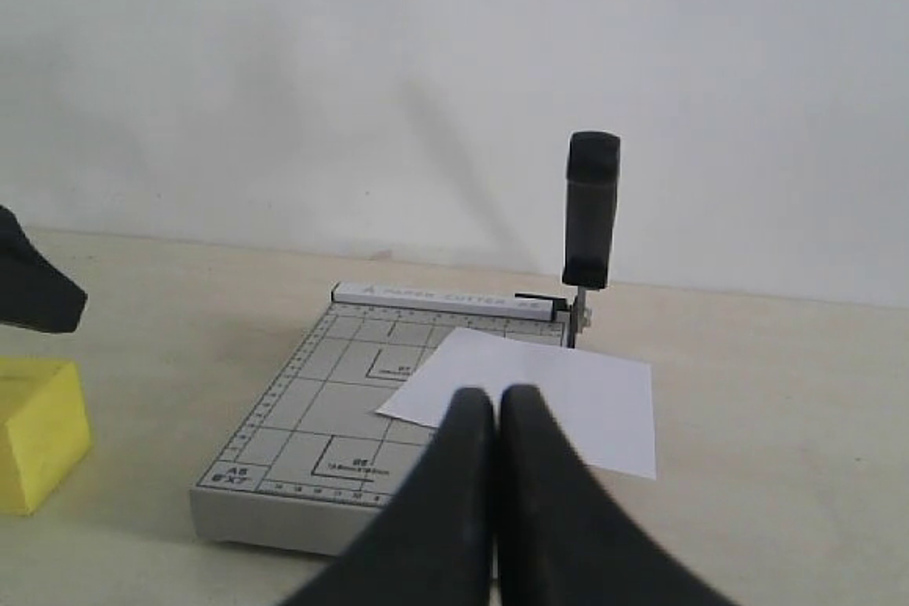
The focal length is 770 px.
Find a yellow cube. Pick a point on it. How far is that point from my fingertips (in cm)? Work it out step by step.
Where the fingertips would meet: at (497, 440), depth ≈ 12.0 cm
Yellow cube: at (43, 415), depth ≈ 42.7 cm
Ahead = object depth - fingertip depth = 42.7 - 12.0 = 30.7 cm
Right of the fingertips ≈ -24.9 cm
Down from the fingertips ≈ 6.7 cm
Distance = √(ahead² + right² + down²) = √(30.7² + (-24.9)² + 6.7²) = 40.1 cm
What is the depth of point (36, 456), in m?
0.424
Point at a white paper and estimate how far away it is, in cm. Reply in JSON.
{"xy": [598, 393], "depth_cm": 47.1}
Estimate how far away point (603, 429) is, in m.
0.439
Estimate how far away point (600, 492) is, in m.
0.086
